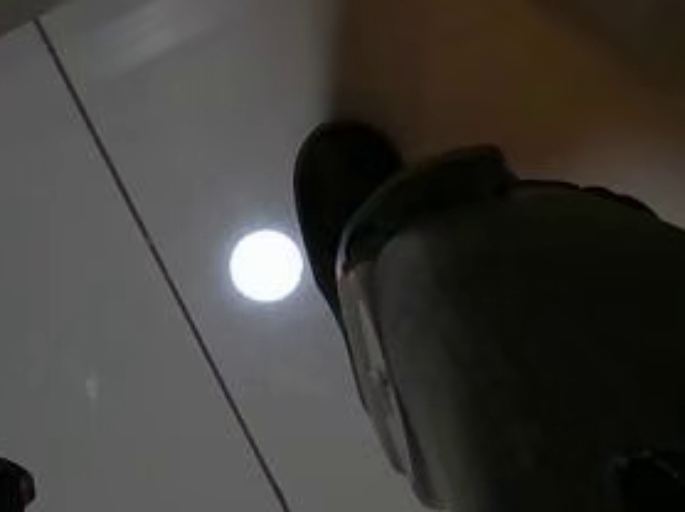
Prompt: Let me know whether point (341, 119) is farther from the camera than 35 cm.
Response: Yes.

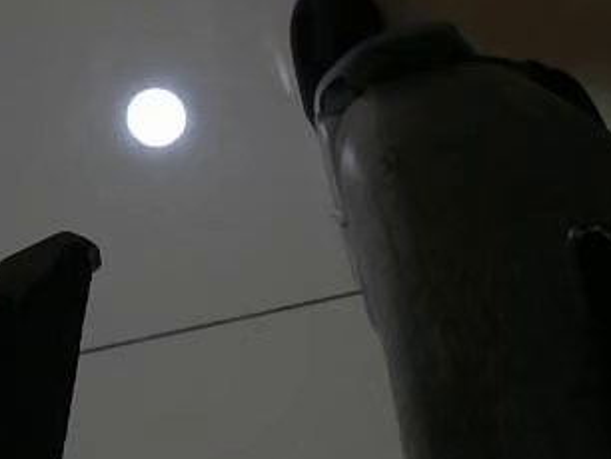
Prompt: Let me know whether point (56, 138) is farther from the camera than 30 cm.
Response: Yes.

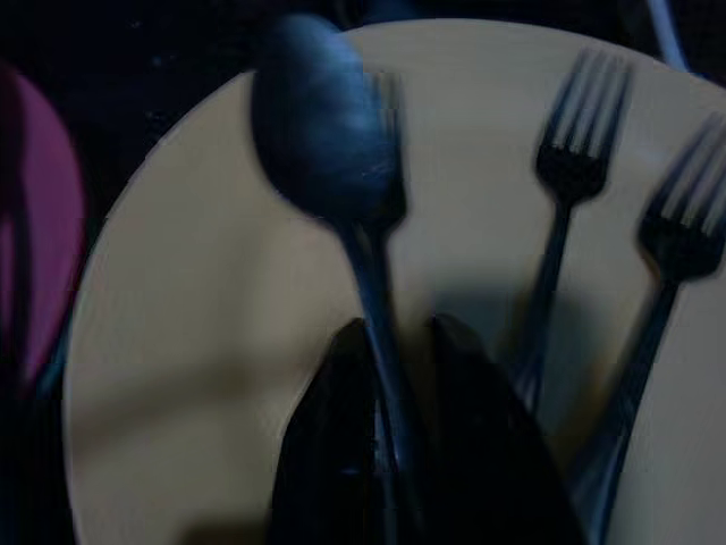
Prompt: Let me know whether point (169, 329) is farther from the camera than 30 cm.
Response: No.

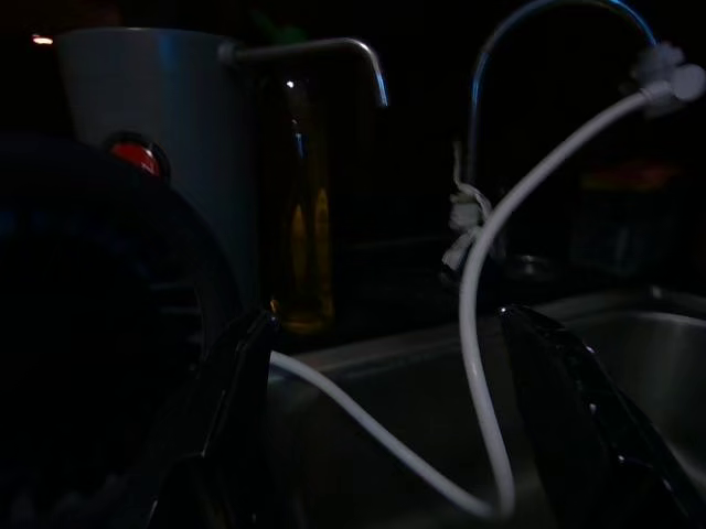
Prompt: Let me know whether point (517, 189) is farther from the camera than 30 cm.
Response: Yes.

